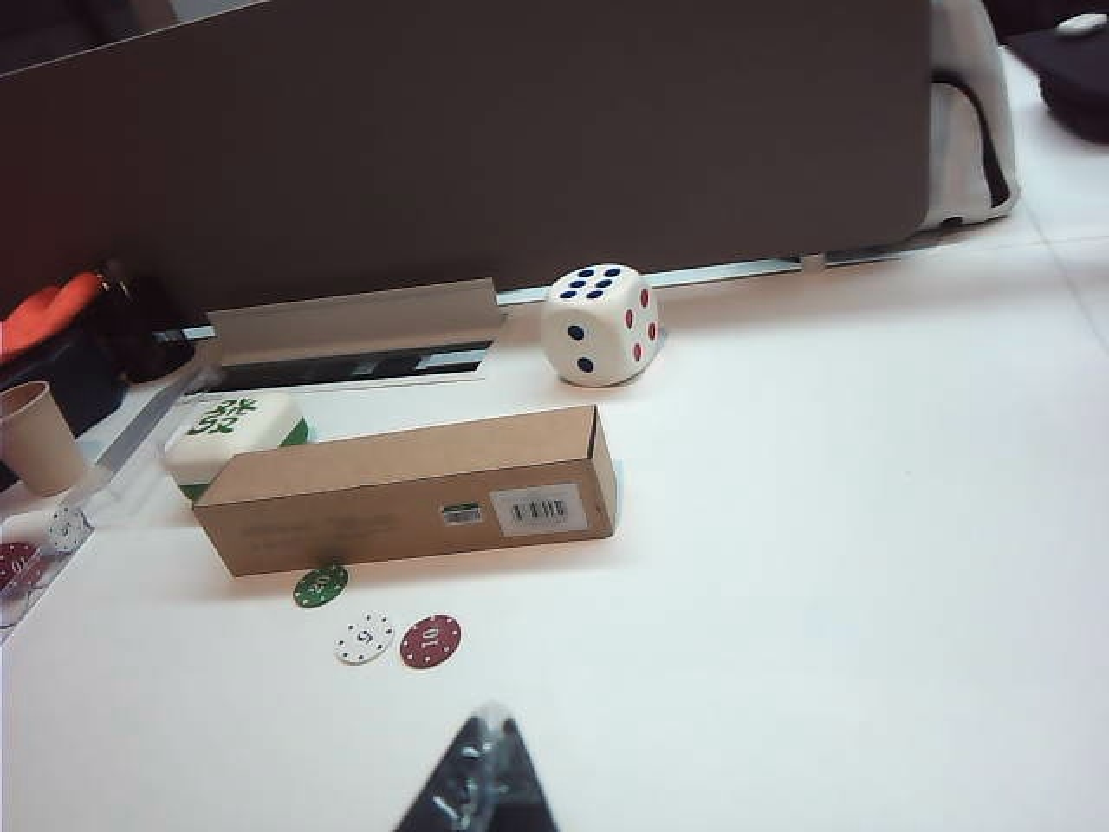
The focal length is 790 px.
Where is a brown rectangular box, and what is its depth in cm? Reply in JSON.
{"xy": [510, 481], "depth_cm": 51.3}
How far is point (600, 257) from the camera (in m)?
0.808
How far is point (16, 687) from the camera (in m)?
0.549
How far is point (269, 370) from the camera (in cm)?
89.3
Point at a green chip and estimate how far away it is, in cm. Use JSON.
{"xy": [324, 581], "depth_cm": 56.1}
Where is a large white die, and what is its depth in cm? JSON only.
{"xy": [598, 330], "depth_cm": 65.2}
